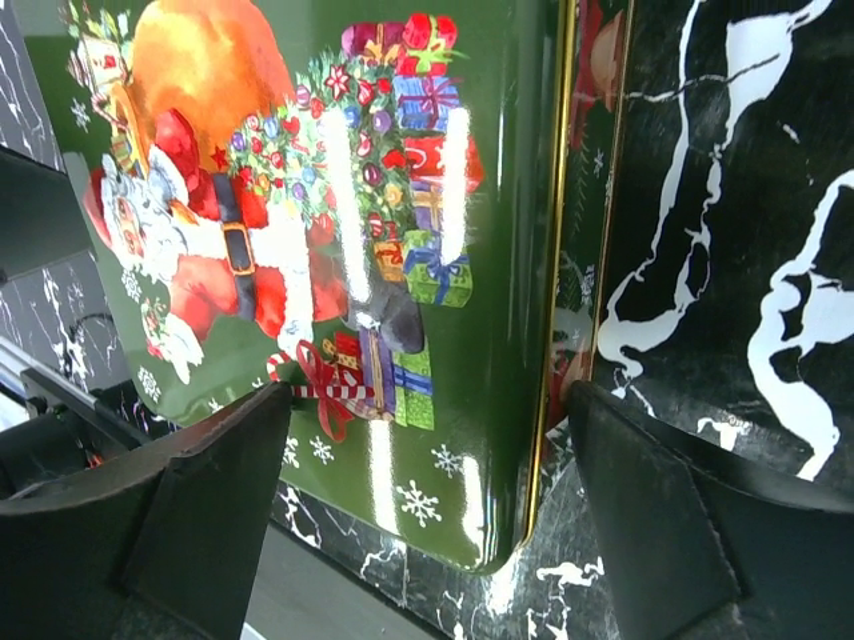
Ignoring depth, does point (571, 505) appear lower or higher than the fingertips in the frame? Point (571, 505) is lower in the frame.
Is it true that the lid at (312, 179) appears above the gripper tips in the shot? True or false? True.
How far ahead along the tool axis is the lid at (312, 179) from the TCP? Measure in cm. Around 1.8 centimeters to go.
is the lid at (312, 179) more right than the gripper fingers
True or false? false
